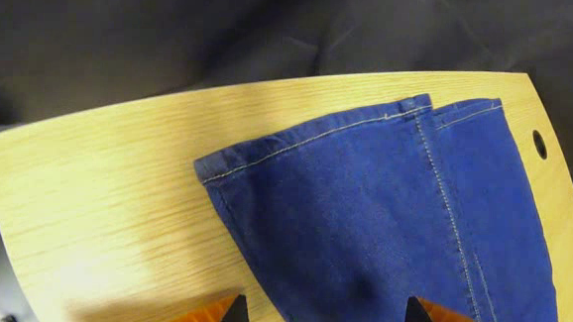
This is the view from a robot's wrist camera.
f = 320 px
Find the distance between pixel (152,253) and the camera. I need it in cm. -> 14.7 centimeters
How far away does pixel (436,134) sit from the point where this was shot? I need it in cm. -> 26.8 centimeters
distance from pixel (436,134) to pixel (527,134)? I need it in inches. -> 11.5 inches
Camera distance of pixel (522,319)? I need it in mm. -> 250 millimeters
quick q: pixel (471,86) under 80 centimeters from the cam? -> yes
